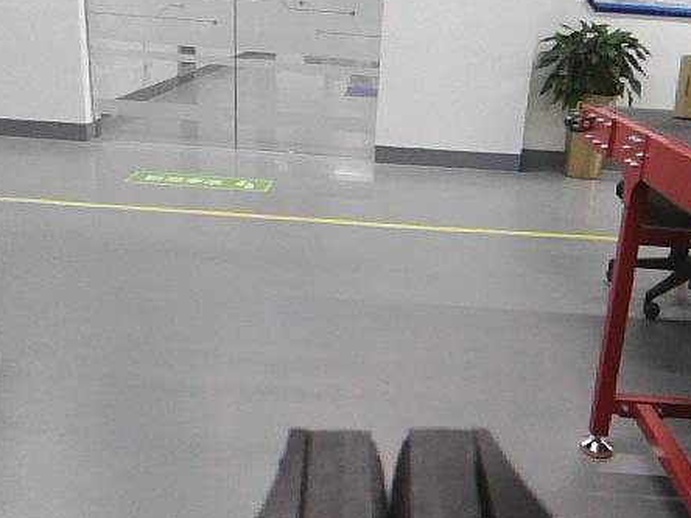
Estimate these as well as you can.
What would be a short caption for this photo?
Gripper facing an open indoor workspace

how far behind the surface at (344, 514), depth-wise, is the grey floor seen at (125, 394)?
189 centimetres

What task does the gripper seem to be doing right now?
No clear task is under way; the gripper is just facing an open area of floor with nothing between its fingers.

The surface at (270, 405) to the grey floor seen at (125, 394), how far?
37 centimetres

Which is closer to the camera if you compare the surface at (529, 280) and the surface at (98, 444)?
The surface at (98, 444)

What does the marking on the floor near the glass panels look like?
It is a green rectangle with white markings on it.

